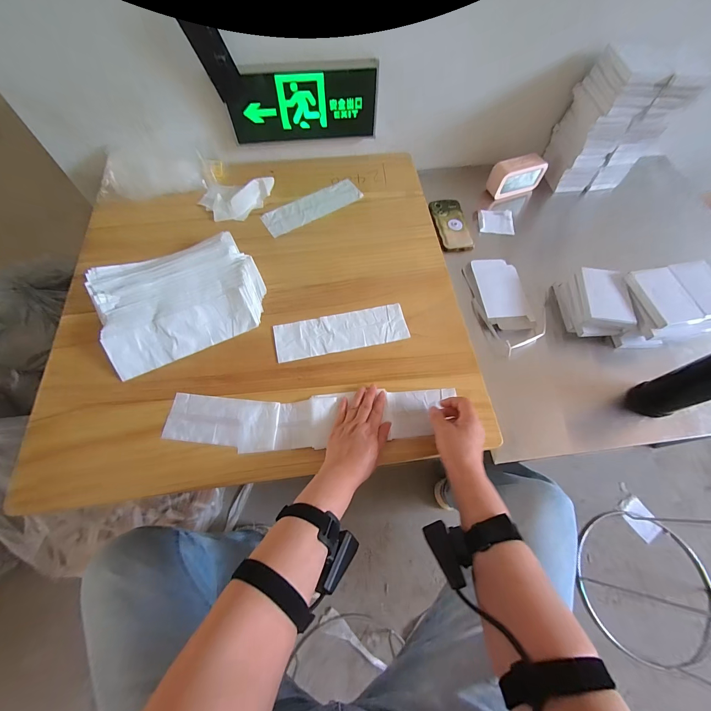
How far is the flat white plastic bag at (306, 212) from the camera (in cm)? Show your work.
Endpoints: (265, 228), (358, 188)
Actual size ~ 23.9 cm
Apparent size = sqrt((358 - 265)**2 + (228 - 188)**2) = 101 px
Focal length ~ 320 px
Distance from the camera = focal length * actual size / apparent size = 320 * 23.9 / 101 = 75.7 cm
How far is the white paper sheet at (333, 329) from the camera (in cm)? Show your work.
Endpoints: (274, 345), (405, 320)
Actual size ~ 25.5 cm
Apparent size = sqrt((405 - 274)**2 + (345 - 320)**2) = 133 px
Distance from the camera = focal length * actual size / apparent size = 320 * 25.5 / 133 = 61.4 cm
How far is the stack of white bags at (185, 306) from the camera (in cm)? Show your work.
Endpoints: (99, 334), (266, 289)
Actual size ~ 33.3 cm
Apparent size = sqrt((266 - 99)**2 + (334 - 289)**2) = 173 px
Distance from the camera = focal length * actual size / apparent size = 320 * 33.3 / 173 = 61.6 cm
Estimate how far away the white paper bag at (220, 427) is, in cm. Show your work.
Endpoints: (166, 419), (277, 431)
Actual size ~ 18.8 cm
Apparent size = sqrt((277 - 166)**2 + (431 - 419)**2) = 112 px
Distance from the camera = focal length * actual size / apparent size = 320 * 18.8 / 112 = 53.7 cm
